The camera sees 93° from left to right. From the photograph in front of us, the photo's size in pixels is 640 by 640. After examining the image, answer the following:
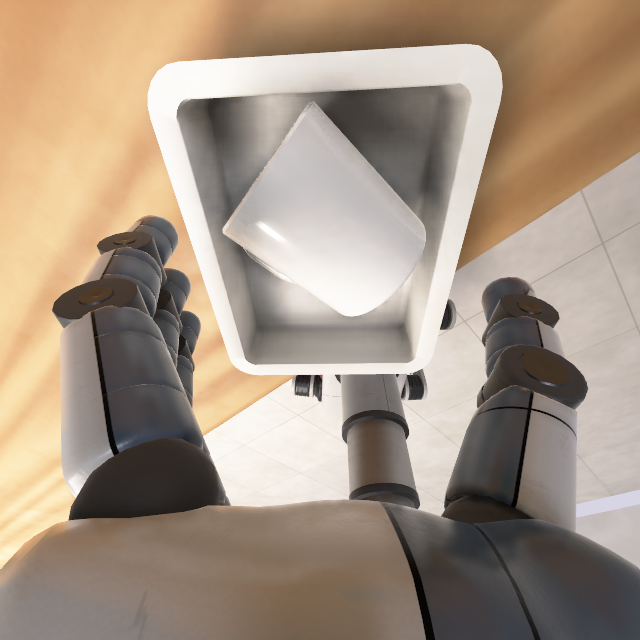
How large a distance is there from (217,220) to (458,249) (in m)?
0.147

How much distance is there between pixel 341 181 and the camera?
0.136m

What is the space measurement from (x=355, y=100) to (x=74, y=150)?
0.598 feet

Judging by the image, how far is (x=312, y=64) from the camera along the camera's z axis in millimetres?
127

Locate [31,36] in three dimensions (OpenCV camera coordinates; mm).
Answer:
(-155, -152, 161)

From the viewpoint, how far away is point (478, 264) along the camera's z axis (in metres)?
1.291

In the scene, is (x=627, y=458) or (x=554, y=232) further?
(x=627, y=458)

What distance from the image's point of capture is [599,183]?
1.078m

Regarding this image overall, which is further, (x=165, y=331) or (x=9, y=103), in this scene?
(x=9, y=103)

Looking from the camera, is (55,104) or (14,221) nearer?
(55,104)

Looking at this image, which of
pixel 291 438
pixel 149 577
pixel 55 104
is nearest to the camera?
pixel 149 577

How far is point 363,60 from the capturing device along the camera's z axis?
0.126 meters

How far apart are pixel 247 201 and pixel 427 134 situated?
125mm

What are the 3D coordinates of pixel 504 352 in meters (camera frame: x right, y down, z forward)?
(0.055, 0.010, 0.090)

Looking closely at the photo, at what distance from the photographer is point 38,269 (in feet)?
0.826

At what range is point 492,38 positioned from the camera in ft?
0.514

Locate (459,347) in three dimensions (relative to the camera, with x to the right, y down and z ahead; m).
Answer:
(0.743, 0.146, 1.596)

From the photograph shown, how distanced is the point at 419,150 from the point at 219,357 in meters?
0.254

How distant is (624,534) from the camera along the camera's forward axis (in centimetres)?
270.7

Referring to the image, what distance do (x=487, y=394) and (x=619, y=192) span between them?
1526mm

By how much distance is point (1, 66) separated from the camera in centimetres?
16.9

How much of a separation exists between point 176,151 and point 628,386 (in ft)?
8.237

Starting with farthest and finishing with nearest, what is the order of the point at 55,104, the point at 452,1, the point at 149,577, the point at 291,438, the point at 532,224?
1. the point at 291,438
2. the point at 532,224
3. the point at 55,104
4. the point at 452,1
5. the point at 149,577
